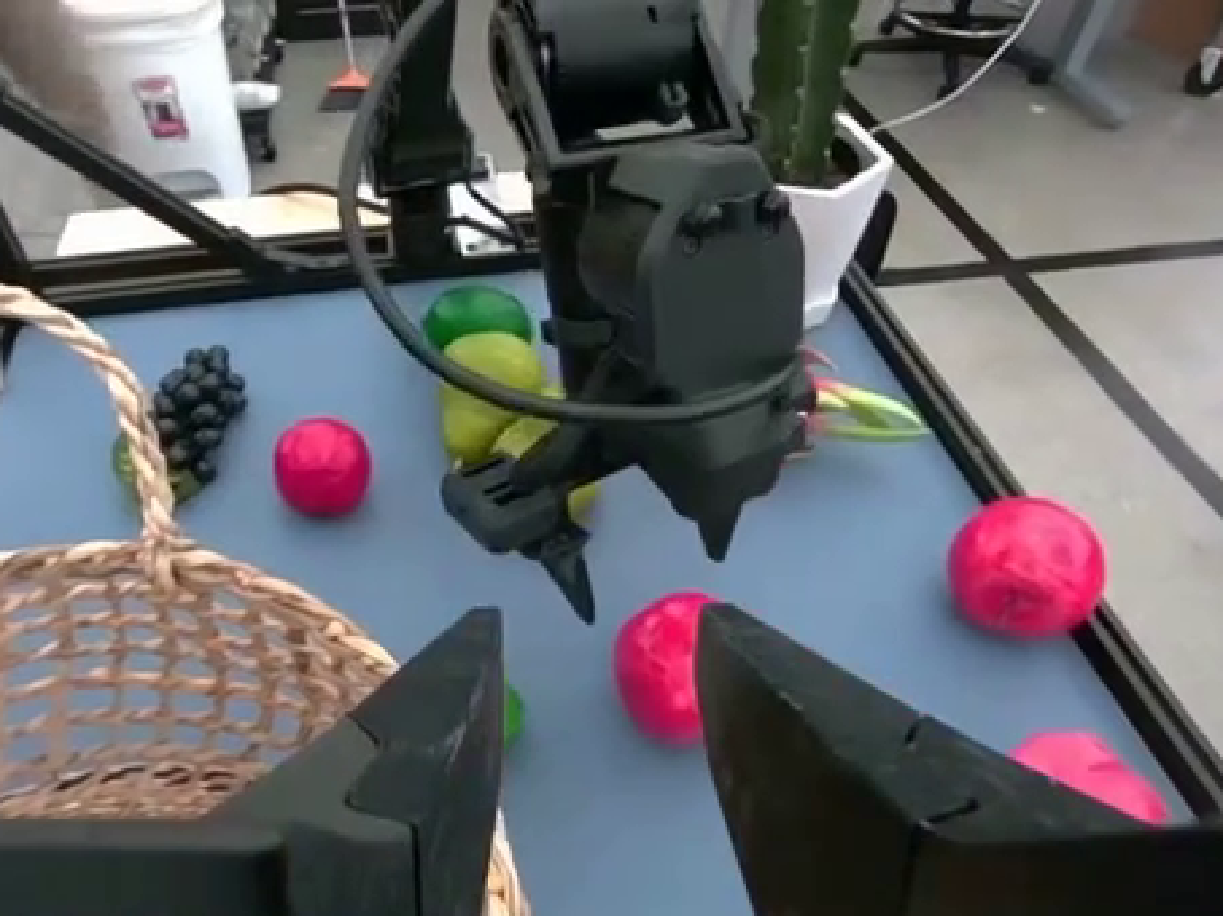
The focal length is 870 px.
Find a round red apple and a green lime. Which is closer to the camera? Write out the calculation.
Round red apple: pixel (321, 445), depth ≈ 57.9 cm
Green lime: pixel (475, 308), depth ≈ 67.2 cm
Compare the depths: 57.9 < 67.2
Closer to the camera: round red apple
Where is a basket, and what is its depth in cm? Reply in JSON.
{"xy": [181, 664], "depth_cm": 42.1}
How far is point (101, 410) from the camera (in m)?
0.685
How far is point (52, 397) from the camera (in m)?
0.698
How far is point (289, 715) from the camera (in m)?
0.422
